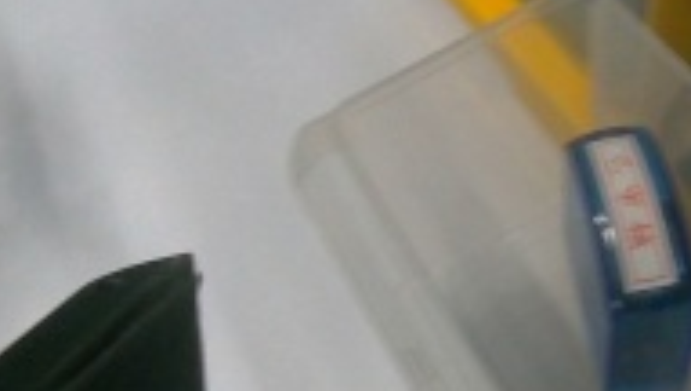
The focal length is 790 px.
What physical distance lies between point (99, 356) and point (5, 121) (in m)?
0.293

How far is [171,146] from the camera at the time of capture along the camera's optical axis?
0.314 m

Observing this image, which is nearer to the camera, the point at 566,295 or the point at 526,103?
the point at 526,103

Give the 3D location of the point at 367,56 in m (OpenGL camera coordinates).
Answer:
(0.010, 0.055, -0.319)

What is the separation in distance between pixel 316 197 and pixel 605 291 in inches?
2.41

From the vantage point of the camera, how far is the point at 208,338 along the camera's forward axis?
263 mm

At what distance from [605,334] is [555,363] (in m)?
0.076

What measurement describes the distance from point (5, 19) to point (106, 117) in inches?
3.44

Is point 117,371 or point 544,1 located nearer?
point 117,371

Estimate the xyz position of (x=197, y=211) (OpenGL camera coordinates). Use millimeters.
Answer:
(-52, -6, -293)

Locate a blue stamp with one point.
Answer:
(631, 262)

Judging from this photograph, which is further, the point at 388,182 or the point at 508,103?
the point at 508,103

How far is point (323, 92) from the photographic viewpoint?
313 millimetres

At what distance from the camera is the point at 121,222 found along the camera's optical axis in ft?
0.978

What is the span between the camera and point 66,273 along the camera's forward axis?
291mm

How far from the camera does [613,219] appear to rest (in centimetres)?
15.6

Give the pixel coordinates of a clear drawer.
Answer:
(450, 269)

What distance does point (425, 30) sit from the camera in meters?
0.321

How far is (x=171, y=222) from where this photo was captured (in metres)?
0.293
